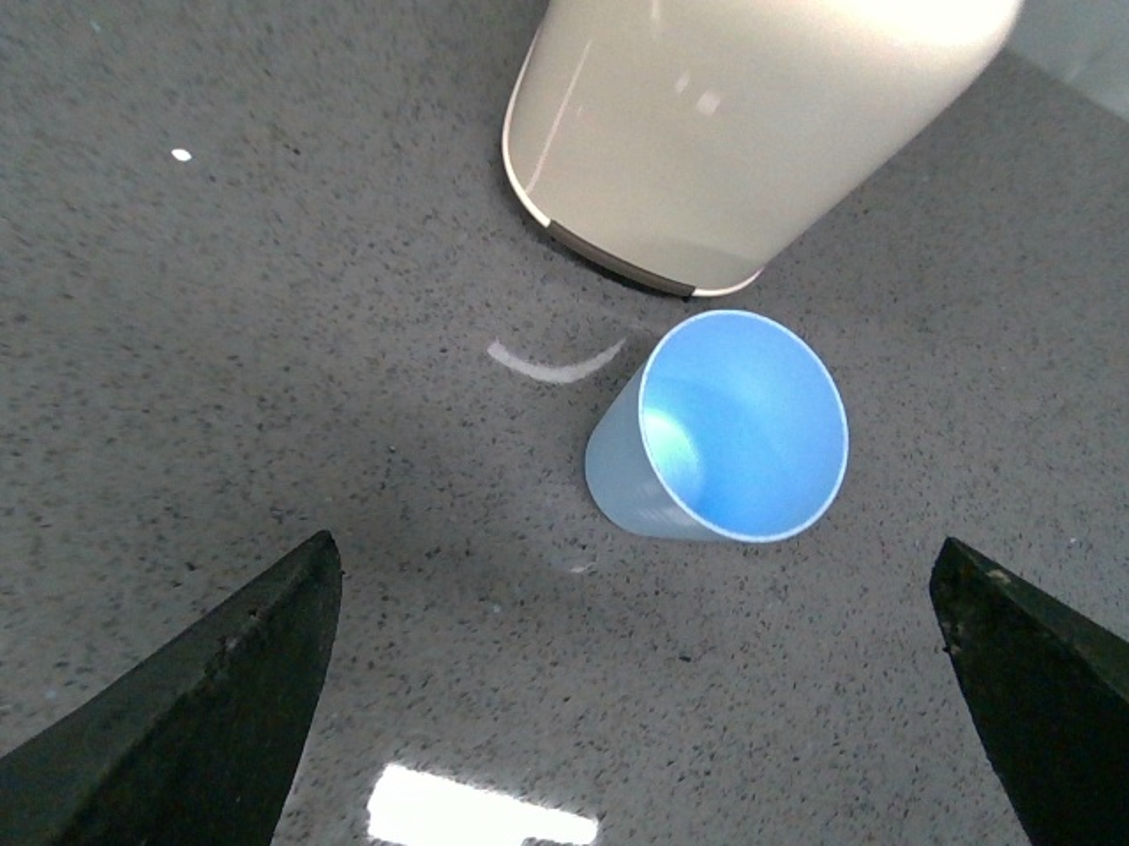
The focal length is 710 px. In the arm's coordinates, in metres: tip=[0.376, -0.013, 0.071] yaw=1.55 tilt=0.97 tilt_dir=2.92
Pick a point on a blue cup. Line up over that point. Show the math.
Blue cup: at (718, 445)
Spot straight below the gripper: (447, 670)
Offset right in the image ~ 0.101 m
Offset up in the image ~ 0.091 m
Image right, in the arm's axes = (cos(yaw), sin(yaw)) = (cos(1.55), sin(1.55)) = (0.021, 1.000)
Image up, in the arm's axes = (-sin(yaw), cos(yaw)) = (-1.000, 0.021)
Move = offset right * image right + offset up * image up = 0.101 * (0.021, 1.000) + 0.091 * (-1.000, 0.021) = (-0.089, 0.103) m
Goal = tip + move = (0.376, -0.013) + (-0.089, 0.103) = (0.287, 0.090) m
Length of the move = sqrt((-0.089)**2 + 0.103**2) = 0.136 m
Already lined up (within 0.02 m)? 0.136 >= 0.02, so no
